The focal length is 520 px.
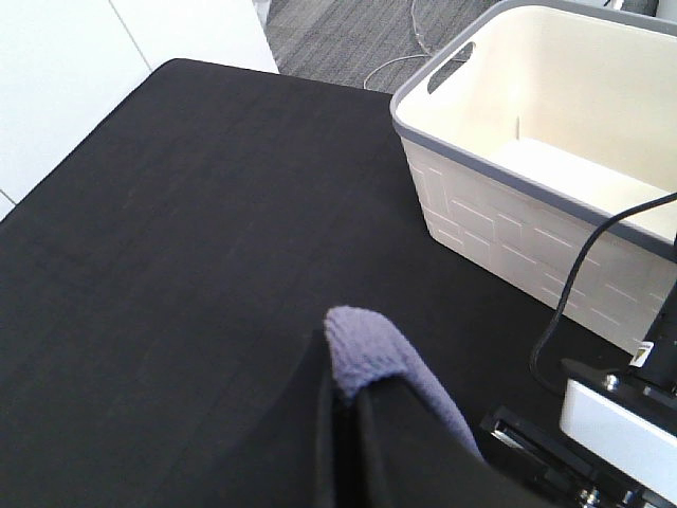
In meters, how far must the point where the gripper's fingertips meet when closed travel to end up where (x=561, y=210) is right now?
0.38

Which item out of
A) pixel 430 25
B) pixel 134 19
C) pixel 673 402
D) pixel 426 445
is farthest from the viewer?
pixel 430 25

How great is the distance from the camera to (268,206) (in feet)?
2.60

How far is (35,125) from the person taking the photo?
3.124ft

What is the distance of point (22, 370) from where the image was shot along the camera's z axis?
0.71 meters

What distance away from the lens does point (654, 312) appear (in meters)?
0.46

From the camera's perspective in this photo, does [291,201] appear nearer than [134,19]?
Yes

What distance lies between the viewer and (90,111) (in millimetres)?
1042

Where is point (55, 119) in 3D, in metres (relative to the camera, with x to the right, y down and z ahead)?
(-0.522, -0.208, 0.981)

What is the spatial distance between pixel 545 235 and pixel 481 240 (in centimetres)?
10.2

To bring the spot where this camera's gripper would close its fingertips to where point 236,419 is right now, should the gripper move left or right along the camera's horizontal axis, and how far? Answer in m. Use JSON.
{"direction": "left", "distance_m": 0.113}

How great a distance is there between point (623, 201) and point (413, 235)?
0.26m

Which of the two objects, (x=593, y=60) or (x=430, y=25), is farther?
(x=430, y=25)

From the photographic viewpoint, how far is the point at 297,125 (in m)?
0.90

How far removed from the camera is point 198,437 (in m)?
0.59

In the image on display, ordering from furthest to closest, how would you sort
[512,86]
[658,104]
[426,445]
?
[512,86], [658,104], [426,445]

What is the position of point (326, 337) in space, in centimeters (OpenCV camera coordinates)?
(-0.2, 2.2, 11.0)

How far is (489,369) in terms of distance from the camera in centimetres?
56.0

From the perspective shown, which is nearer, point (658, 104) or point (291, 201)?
point (658, 104)

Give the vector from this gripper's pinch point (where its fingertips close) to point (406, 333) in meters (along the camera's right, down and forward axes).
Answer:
(0.082, 0.088, 0.488)

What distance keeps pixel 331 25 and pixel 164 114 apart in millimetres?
1642

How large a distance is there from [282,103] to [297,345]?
487 mm

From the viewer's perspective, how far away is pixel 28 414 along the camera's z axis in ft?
2.19

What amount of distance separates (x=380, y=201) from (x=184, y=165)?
369mm

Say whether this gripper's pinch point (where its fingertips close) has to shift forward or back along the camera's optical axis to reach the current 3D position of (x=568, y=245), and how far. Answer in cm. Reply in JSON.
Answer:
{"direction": "forward", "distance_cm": 35.7}

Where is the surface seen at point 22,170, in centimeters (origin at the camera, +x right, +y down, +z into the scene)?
(-56.4, -10.8, 94.8)

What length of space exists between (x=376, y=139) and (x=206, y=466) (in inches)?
20.34
